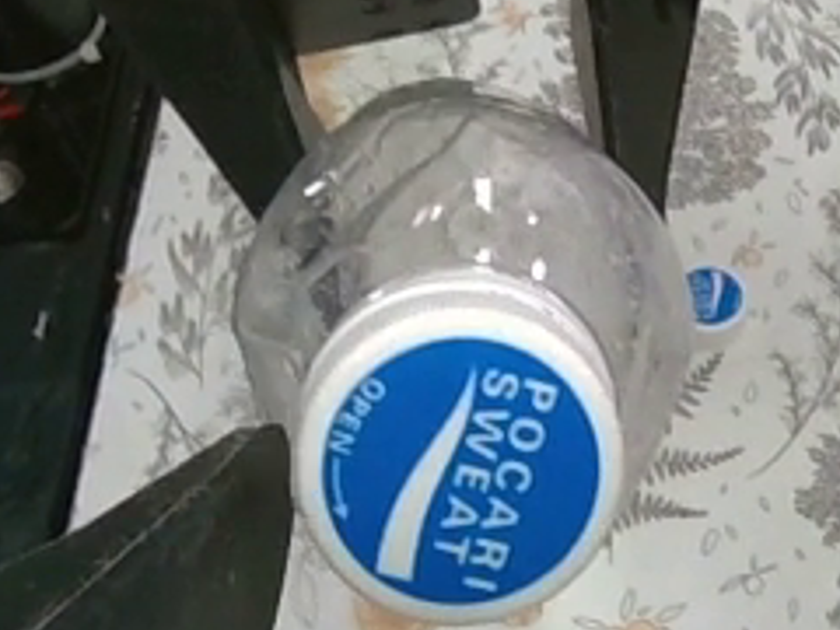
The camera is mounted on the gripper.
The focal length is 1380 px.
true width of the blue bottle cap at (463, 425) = 0.029 metres
